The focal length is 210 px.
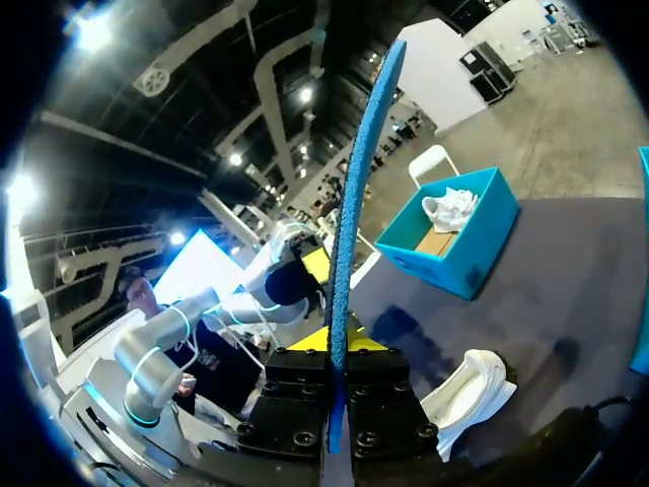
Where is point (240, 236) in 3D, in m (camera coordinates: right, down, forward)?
(-2.976, -0.383, 6.014)

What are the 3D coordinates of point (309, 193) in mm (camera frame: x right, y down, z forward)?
(-946, -1835, 6771)

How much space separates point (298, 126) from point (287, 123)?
429 mm

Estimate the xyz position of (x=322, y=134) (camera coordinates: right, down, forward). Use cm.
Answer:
(-55.7, -404.8, 674.2)

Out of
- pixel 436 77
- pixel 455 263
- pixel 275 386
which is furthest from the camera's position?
pixel 436 77

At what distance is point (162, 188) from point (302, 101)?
200.99 inches

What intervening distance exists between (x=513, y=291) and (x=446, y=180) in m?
0.406

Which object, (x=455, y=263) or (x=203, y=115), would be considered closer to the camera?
(x=455, y=263)

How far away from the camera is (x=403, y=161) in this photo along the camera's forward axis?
553.3 centimetres

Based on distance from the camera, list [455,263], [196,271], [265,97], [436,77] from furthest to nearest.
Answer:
[265,97], [436,77], [196,271], [455,263]

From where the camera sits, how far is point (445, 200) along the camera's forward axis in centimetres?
58.0

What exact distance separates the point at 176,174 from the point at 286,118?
3.914m

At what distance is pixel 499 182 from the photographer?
0.389m

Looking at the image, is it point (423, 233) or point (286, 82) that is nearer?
point (423, 233)

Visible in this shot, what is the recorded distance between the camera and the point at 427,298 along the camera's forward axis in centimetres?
53.4

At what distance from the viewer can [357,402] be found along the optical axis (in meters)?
0.061

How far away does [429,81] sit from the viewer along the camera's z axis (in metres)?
3.774

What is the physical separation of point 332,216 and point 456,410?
4.290 m

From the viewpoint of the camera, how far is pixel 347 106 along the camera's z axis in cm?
630.1

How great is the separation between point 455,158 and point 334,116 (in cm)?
517.0

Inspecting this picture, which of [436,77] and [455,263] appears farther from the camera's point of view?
[436,77]

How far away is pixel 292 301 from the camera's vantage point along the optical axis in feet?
1.066

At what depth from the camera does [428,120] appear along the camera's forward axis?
542.8cm
